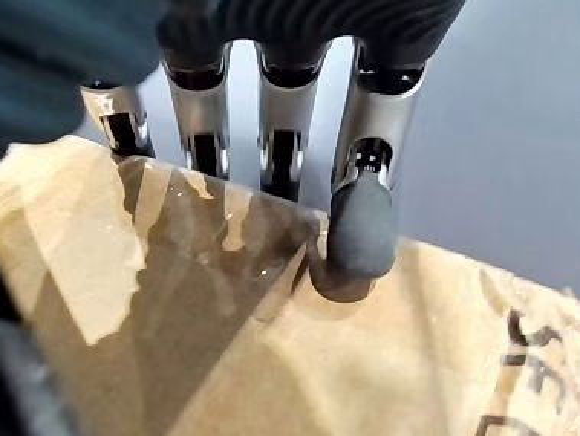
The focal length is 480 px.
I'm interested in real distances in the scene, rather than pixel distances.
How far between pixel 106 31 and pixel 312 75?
70 mm

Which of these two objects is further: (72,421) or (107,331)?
(107,331)

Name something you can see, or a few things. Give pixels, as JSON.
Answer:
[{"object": "cardboard box", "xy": [312, 398]}]

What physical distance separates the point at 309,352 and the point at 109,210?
7.0cm

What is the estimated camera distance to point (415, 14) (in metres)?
0.084

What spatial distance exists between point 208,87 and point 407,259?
2.54 inches

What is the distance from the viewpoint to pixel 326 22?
0.279 feet

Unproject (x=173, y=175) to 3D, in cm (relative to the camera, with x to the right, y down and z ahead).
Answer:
(-3.2, -1.1, 13.1)

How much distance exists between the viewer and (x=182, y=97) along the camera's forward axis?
0.122 m

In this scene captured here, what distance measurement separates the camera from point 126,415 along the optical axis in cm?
9.2

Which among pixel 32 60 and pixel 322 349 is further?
pixel 322 349

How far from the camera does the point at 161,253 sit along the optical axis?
127 millimetres

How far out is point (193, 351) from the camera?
4.13 inches

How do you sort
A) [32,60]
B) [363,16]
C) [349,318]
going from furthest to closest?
[349,318], [363,16], [32,60]

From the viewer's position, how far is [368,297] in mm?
120

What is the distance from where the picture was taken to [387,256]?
0.106 metres

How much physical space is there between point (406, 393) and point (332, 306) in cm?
2.6

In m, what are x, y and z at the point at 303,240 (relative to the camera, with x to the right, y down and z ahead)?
(0.003, 0.006, 0.123)
